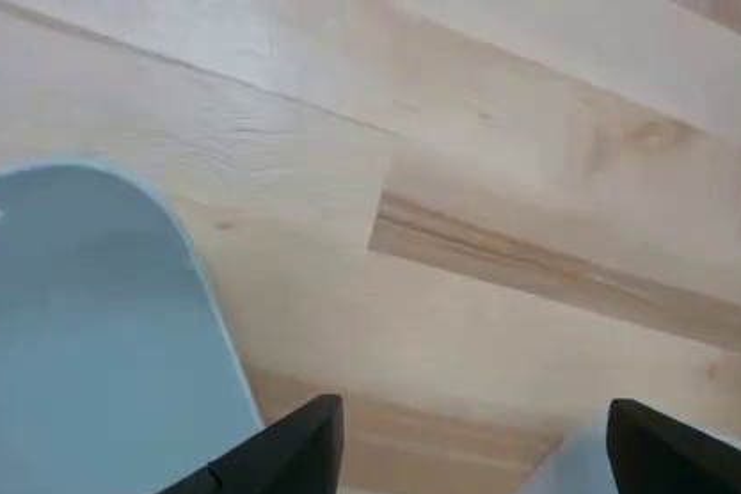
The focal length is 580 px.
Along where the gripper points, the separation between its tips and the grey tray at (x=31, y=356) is 0.079 m.
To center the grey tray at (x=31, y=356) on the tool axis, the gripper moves 0.142 m left and 0.022 m down.
